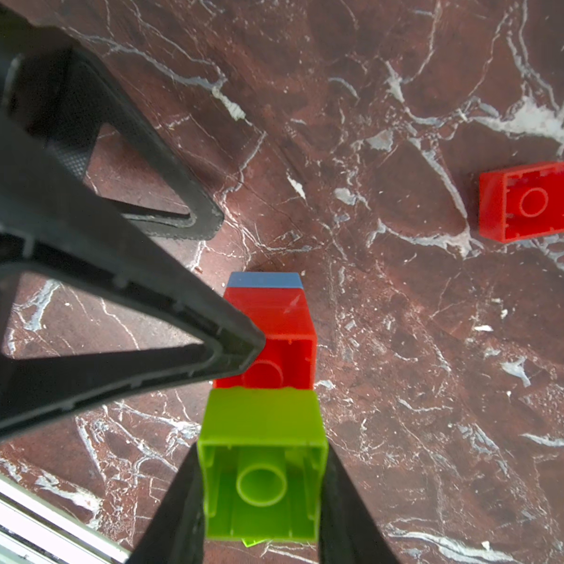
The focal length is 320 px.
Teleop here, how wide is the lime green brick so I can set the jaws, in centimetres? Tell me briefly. roughly 3.3 cm
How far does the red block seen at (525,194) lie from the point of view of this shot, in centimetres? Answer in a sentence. That's 15.4 cm.
